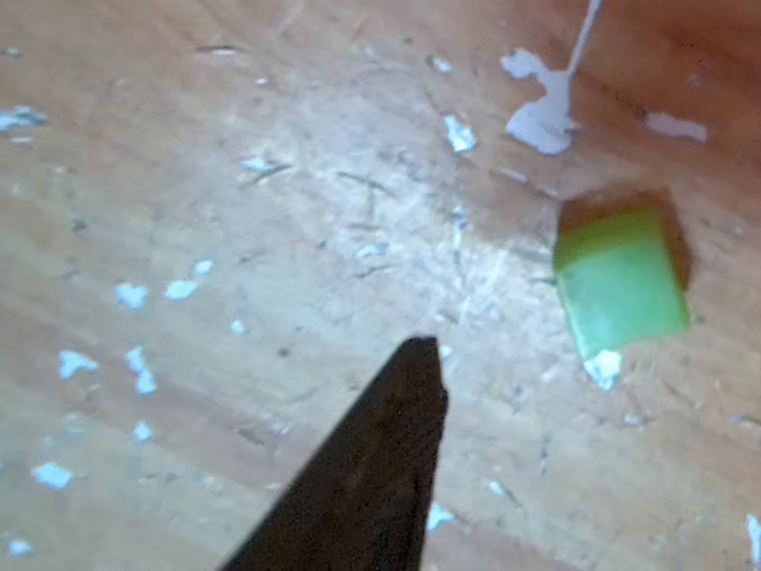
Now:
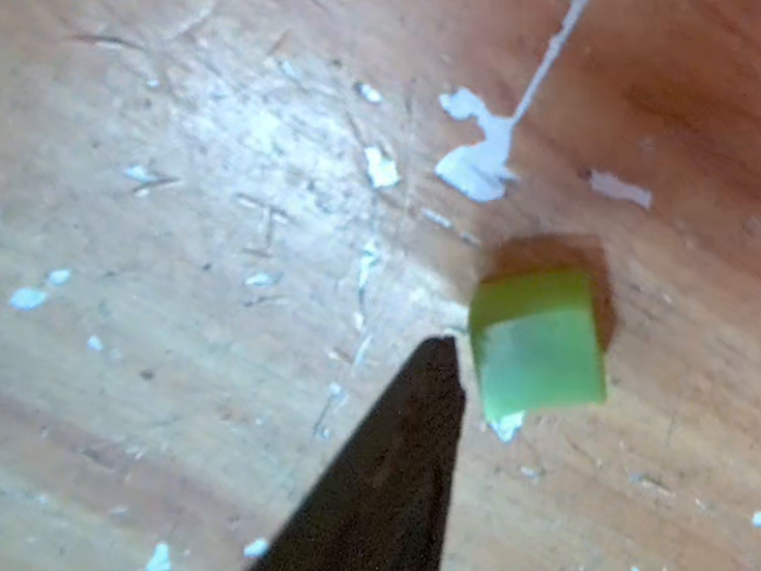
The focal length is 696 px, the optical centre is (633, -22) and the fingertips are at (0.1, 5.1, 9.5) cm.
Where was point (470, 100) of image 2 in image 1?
[528, 59]
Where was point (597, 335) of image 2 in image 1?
[675, 274]
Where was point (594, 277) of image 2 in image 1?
[664, 217]
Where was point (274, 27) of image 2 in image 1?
[354, 16]
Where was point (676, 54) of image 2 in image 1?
out of view
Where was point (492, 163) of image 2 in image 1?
[555, 115]
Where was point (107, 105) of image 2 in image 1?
[226, 106]
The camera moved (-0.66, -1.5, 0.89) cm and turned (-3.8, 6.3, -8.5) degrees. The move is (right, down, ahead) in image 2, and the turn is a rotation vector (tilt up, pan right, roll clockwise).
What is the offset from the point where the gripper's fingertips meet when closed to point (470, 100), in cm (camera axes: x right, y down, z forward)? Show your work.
Same point in image 1: (528, 59)
Lens distortion: small
Without the rotation = (528, 59) rotated by (3.8, -6.3, 8.5) degrees = (441, -8)
Disparity in y = -8 − 100 = -108 px
Pixels from centre = -8 − (-22) = 14 px
Depth = (focal length × move down − pixels from centre × move ahead) ÷ disparity = (696 × (-1.5) − 14 × 0.89) ÷ (-108) = (-1044 − 12.46) ÷ (-108) = -1056.46 ÷ (-108) = 9.8 cm
Right of the camera = (x − centre x) × depth ÷ focal length = (470 − 633) × 9.8 ÷ 696 = -2.3 cm
Down from the camera = (y − centre y) × depth ÷ focal length = (100 − (-22)) × 9.8 ÷ 696 = 1.7 cm
Offset = (right, down, depth) − fingertips = (-2.3, 1.7, 9.8) − (0.1, 5.1, 9.5) = (-2.4, -3.4, 0.3) cm
Is that point where the fingertips would close? no
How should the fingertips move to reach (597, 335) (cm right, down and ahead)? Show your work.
Same point in image 1: (675, 274)
Lens distortion: small
Without the rotation = (675, 274) rotated by (3.8, -6.3, 8.5) degrees = (559, 219)
Disparity in y = 219 − 335 = -116 px
Pixels from centre = 219 − (-22) = 241 px
Depth = (focal length × move down − pixels from centre × move ahead) ÷ disparity = (696 × (-1.5) − 241 × 0.89) ÷ (-116) = (-1044 − 214.49) ÷ (-116) = -1258.49 ÷ (-116) = 10.8 cm
Right of the camera ≈ -0.6 cm
Down from the camera ≈ 5.2 cm
Offset = (right, down, depth) − fingertips = (-0.6, 5.2, 10.8) − (0.1, 5.1, 9.5) = (-0.7, 0.1, 1.3) cm
Is that point where the fingertips would close? maybe
